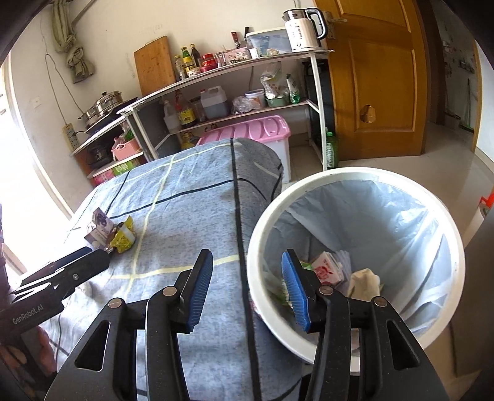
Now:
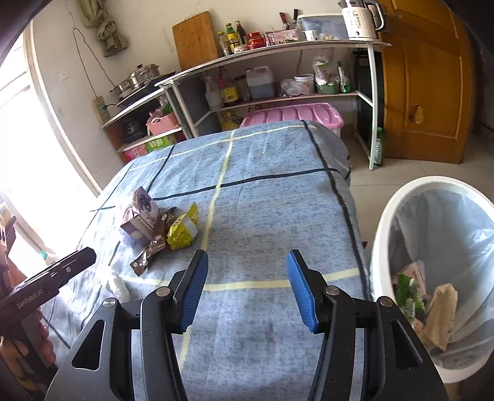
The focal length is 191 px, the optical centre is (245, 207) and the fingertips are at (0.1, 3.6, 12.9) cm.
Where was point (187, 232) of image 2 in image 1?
[126, 238]
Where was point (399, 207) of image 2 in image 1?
[289, 202]
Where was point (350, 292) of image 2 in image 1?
[228, 274]
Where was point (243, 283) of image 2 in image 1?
[158, 270]
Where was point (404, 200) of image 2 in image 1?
[296, 195]
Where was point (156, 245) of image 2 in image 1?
[108, 250]
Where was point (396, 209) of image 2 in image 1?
[282, 204]
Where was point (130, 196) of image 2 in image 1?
[91, 216]
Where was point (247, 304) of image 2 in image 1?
[159, 284]
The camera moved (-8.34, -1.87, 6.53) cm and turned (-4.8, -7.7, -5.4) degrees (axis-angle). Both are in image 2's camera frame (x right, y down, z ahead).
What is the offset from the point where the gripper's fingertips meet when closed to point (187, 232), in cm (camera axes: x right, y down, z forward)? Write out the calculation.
In image 1: (126, 238)
Lens distortion: too large to triangulate
Estimated depth ≈ 20.2 cm
Right of the camera ≈ -6.5 cm
Down from the camera ≈ 2.7 cm
From the fingertips = (right, down, depth) − fingertips = (-6.5, 2.7, 20.2) − (0.1, 3.6, 12.9) = (-6.6, -0.9, 7.3) cm
Between the fingers? no
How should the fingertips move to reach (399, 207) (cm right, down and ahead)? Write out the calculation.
In image 1: (289, 202)
Lens distortion: too large to triangulate
Estimated depth ≈ 15.7 cm
Right of the camera ≈ 16.8 cm
Down from the camera ≈ 0.0 cm
From the fingertips = (right, down, depth) − fingertips = (16.8, 0.0, 15.7) − (0.1, 3.6, 12.9) = (16.7, -3.6, 2.8) cm
Between the fingers? no
